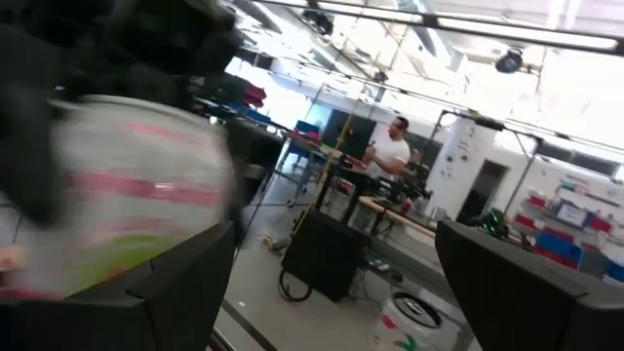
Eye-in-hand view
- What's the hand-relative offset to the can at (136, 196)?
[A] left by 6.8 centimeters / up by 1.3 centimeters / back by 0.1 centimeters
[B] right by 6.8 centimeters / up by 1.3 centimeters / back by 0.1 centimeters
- A
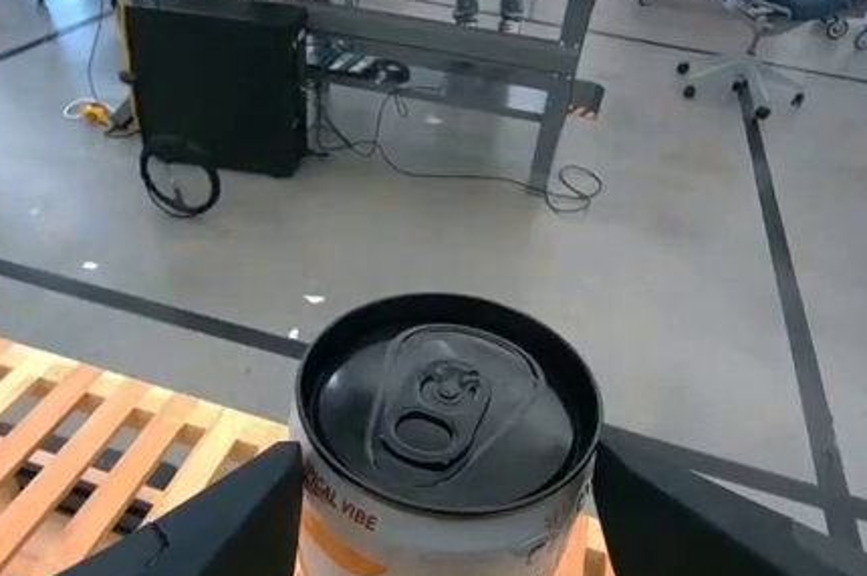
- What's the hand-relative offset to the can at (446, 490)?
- Left by 0.2 centimeters / down by 0.3 centimeters / back by 0.3 centimeters.
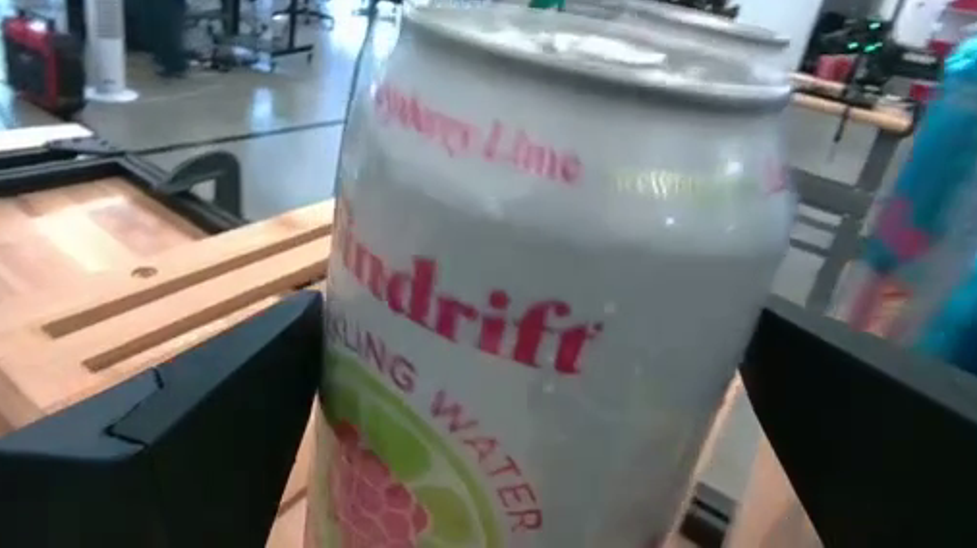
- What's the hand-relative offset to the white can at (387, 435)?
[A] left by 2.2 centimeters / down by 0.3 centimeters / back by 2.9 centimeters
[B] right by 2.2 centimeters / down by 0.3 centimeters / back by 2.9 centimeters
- A
